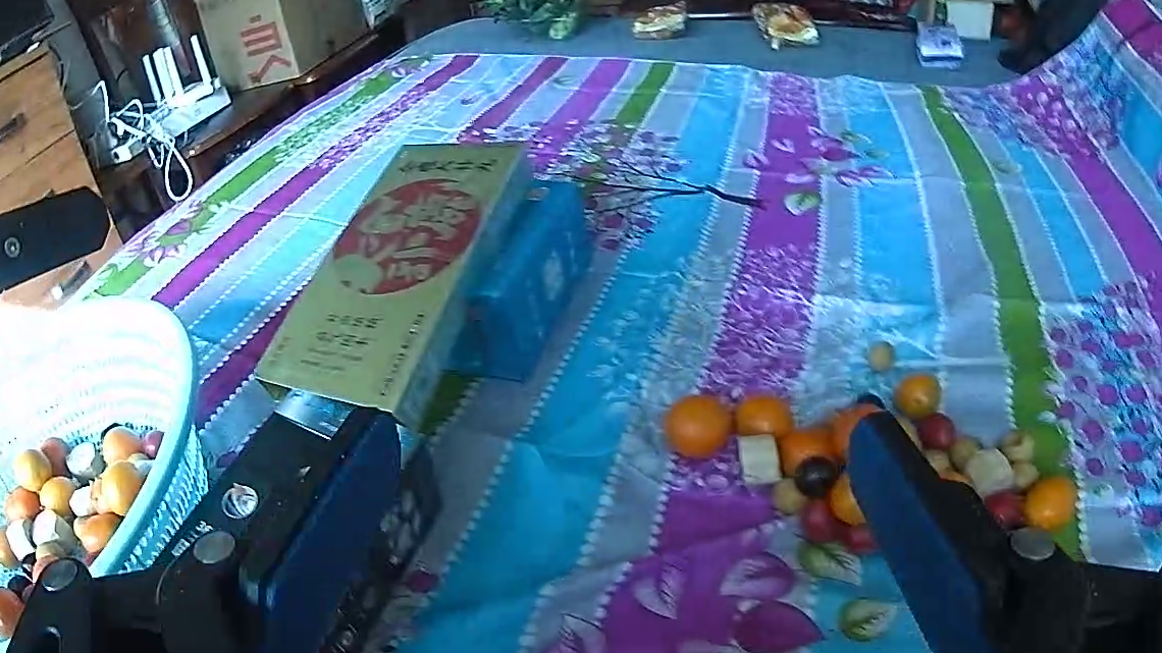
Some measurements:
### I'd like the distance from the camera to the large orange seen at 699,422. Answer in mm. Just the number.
393

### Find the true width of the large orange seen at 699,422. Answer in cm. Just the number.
4.5

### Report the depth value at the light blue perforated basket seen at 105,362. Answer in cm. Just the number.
38.4

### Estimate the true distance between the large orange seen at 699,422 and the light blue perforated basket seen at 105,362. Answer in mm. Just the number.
487

